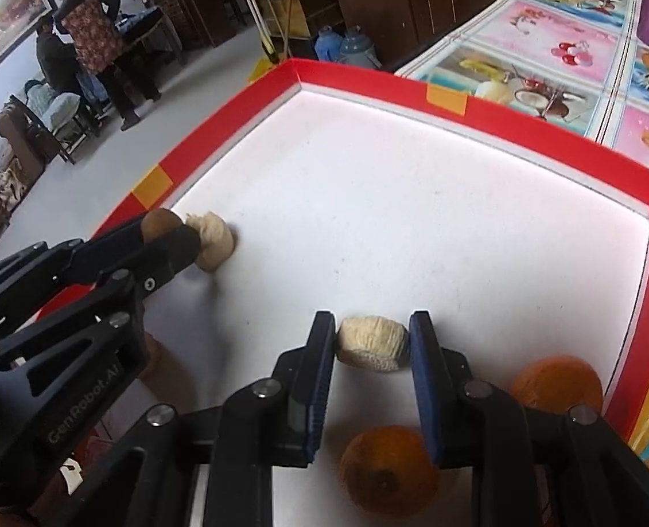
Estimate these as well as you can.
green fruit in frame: No
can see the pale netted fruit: Yes
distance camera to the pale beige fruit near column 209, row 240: 7 in
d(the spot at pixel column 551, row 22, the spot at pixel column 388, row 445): 15 in
